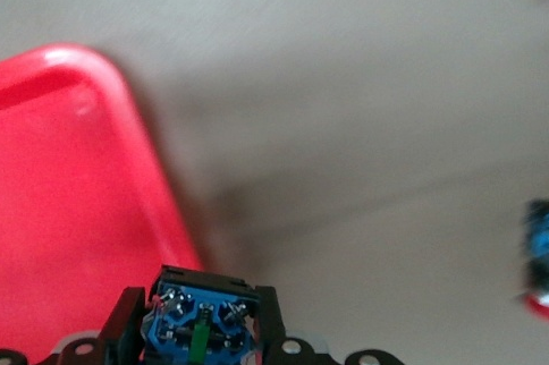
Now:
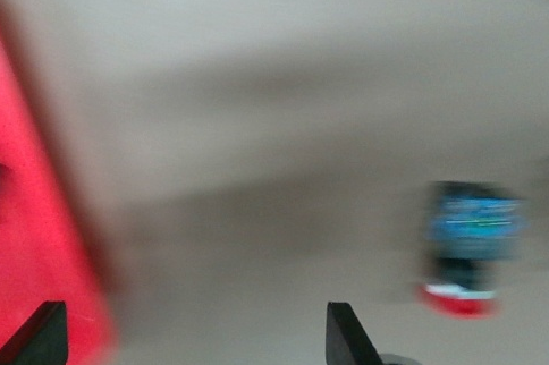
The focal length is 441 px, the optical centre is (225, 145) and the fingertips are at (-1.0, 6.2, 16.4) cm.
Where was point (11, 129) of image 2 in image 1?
[148, 173]
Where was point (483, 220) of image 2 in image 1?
out of view
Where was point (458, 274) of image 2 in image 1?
out of view
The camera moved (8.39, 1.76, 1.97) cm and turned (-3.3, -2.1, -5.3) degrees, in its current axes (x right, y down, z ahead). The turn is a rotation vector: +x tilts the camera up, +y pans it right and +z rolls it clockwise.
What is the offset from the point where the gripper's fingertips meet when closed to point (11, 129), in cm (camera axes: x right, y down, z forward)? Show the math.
In image 1: (148, 173)
Lens distortion: small
Corrected for the turn = (148, 173) rotated by (3.3, 2.1, 5.3) degrees = (164, 141)
Shift in x = 164 - 11 = 153 px
Pixels from centre = 164 - 225 = -61 px
Depth = (focal length × move right - pixels from centre × move ahead) / shift = (441 × 8.39 - (-61) × 1.97) / 153 = (3699.99 - (-120.17)) / 153 = 3820.16 / 153 = 25.0 cm
Right of the camera = (x - centre x) × depth / focal length = (11 - 225) × 25.0 / 441 = -12.1 cm
Down from the camera = (y - centre y) × depth / focal length = (129 - 145) × 25.0 / 441 = -0.9 cm
From the fingertips = (right, down, depth) - fingertips = (-12.1, -0.9, 25.0) - (-1.0, 6.2, 16.4) = (-11.1, -7.1, 8.6) cm
Would the fingertips close on that exact spot? no
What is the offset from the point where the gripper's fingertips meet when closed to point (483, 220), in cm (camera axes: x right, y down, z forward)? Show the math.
In image 1: out of view, so can't triangulate
Depth by eye ≈ 24.9 cm
Right of the camera = (x - centre x) × depth / focal length = (483 - 225) × 24.9 / 441 = 14.6 cm
Down from the camera = (y - centre y) × depth / focal length = (220 - 145) × 24.9 / 441 = 4.2 cm
From the fingertips = (right, down, depth) - fingertips = (14.6, 4.2, 24.9) - (-1.0, 6.2, 16.4) = (15.6, -2.0, 8.5) cm
Would the fingertips close on that exact spot? no
